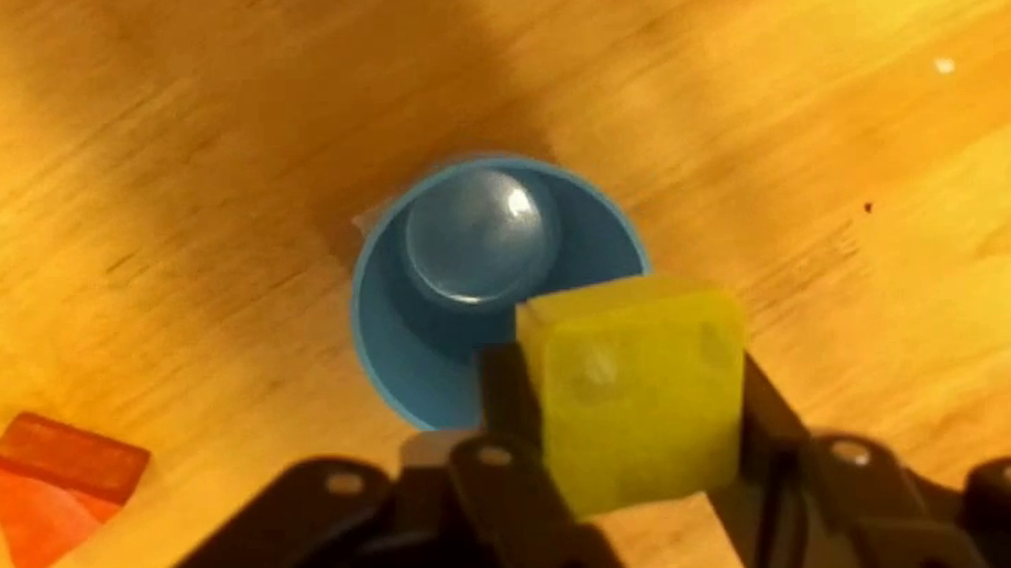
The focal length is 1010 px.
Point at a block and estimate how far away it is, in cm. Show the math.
Pixel: (631, 343)
Edges: (543, 410), (743, 369)
Apparent size = sqrt((743 - 543)^2 + (410 - 369)^2) = 204 px
Physical size: about 3.1 cm
Distance = focal length * physical size / apparent size = 1010 * 3.1 / 204 = 15.3 cm
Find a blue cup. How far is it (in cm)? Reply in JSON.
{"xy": [502, 231], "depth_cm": 33.7}
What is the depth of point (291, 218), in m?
0.355
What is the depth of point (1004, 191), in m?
0.361
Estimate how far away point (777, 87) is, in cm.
34.7
